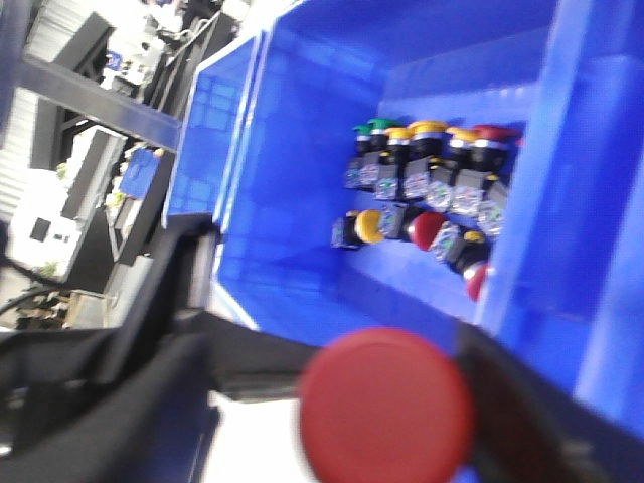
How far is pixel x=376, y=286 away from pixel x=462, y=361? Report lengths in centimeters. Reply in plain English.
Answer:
Pixel x=376, y=286 and pixel x=462, y=361 sit about 43.3 cm from each other.
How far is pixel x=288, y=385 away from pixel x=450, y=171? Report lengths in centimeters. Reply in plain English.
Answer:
Pixel x=288, y=385 and pixel x=450, y=171 sit about 32.5 cm from each other.
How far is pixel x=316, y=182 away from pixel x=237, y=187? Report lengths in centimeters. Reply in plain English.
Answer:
Pixel x=316, y=182 and pixel x=237, y=187 sit about 9.7 cm from each other.
